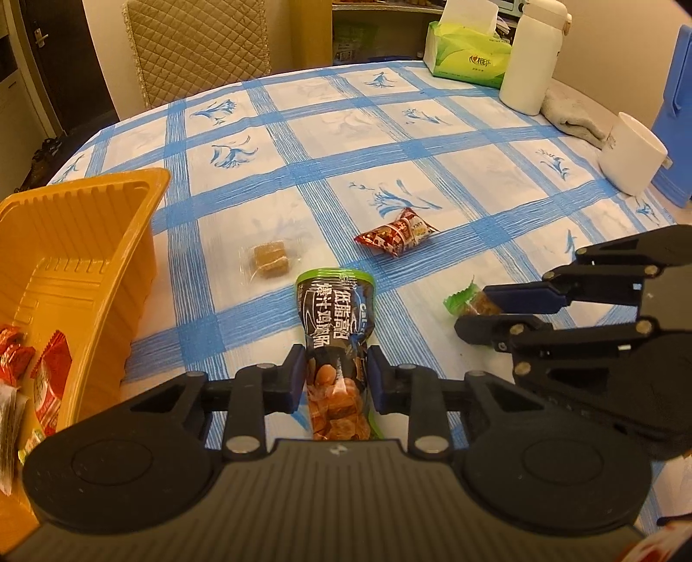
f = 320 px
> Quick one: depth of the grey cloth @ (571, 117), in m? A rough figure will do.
0.32 m
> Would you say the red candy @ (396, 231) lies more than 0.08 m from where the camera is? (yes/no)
Yes
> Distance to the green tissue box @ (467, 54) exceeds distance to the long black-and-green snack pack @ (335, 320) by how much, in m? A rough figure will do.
0.21 m
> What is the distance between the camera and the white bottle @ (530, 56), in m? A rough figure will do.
0.30 m
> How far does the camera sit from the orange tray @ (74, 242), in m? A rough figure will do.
0.20 m
